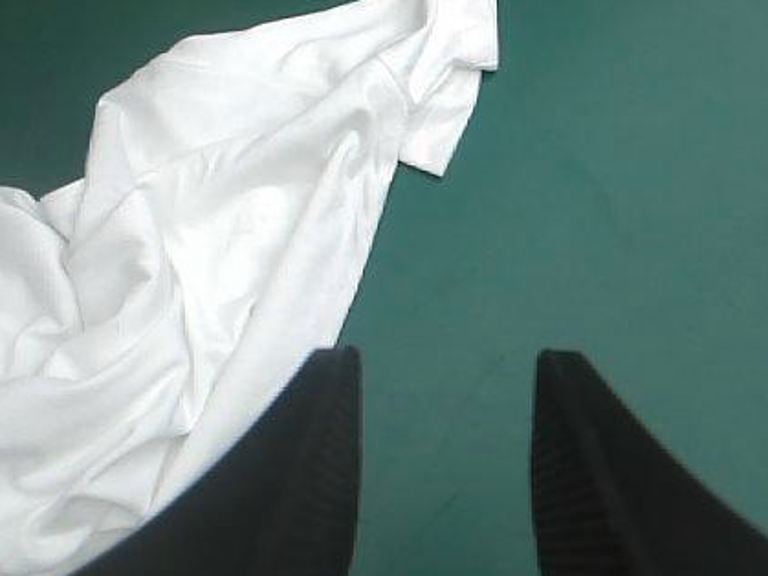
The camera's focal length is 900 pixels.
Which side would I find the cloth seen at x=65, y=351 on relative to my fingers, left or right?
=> left
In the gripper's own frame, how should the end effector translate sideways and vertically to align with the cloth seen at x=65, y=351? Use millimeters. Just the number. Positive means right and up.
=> [-155, -128]
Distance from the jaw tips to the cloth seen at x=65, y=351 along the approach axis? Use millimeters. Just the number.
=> 223
